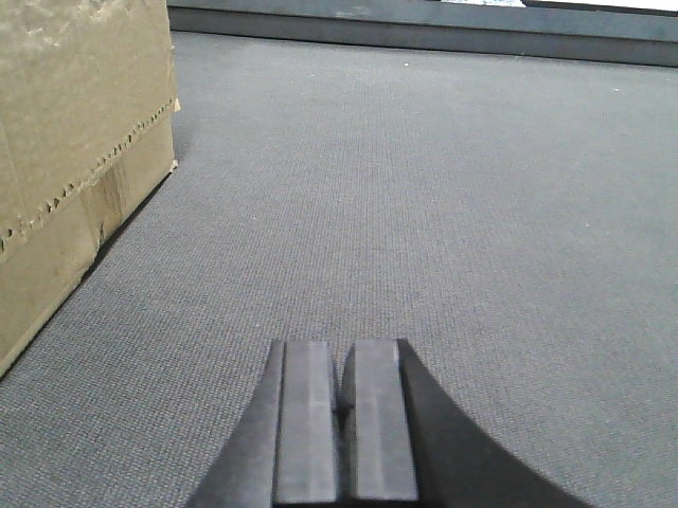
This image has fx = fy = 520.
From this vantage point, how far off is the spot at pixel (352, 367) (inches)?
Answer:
I'd say 4.0in.
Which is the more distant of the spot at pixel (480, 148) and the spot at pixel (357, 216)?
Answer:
That would be the spot at pixel (480, 148).
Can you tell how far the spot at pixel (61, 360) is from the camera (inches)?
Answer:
The camera is 10.8in from the spot at pixel (61, 360).
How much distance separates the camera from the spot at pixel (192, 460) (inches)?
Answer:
It's 9.1in away.
